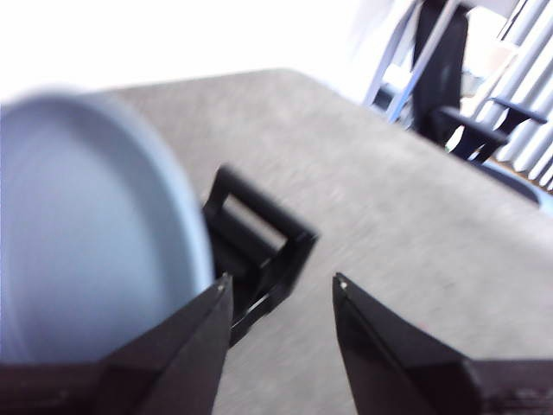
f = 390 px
If I'm looking through this camera, how far away is pixel (472,244)?
Approximately 55.7 cm.
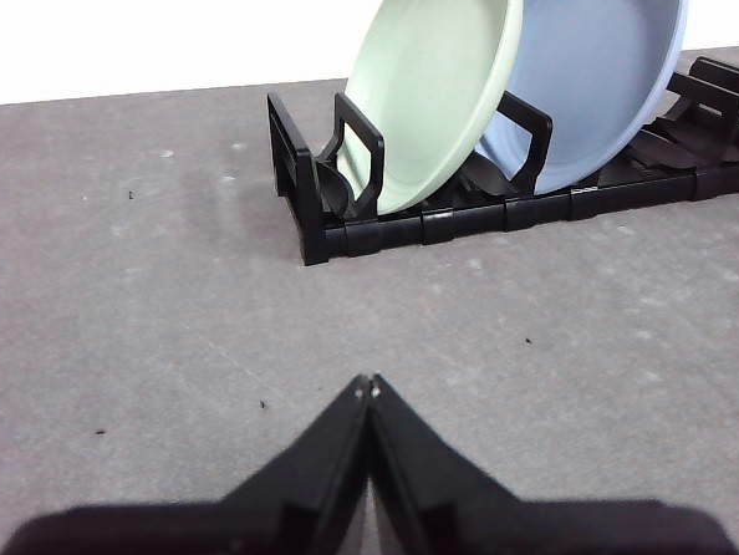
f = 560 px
If I'm looking through this camera, how far away is the blue plate near (595,80)?
Approximately 40.6 cm.
